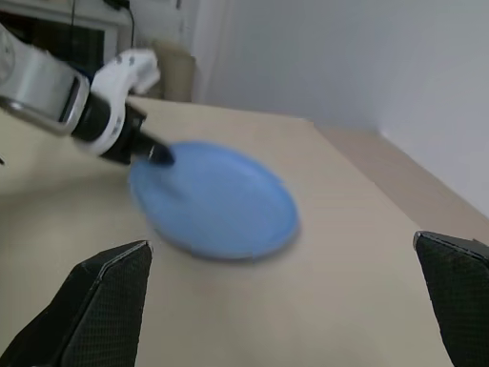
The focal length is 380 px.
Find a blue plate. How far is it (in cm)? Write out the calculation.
Position in the image: (215, 204)
Edge pixels: (134, 162), (289, 239)
Size in the image = √((289 − 134)² + (239 − 162)²) = 173 px
Physical size ≈ 19.9 cm
Depth = focal length × physical size ÷ size in the image = 380 × 19.9 ÷ 173 = 43.7 cm
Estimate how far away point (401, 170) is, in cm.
72.4
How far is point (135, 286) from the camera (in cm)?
8.8
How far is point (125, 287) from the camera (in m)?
0.081
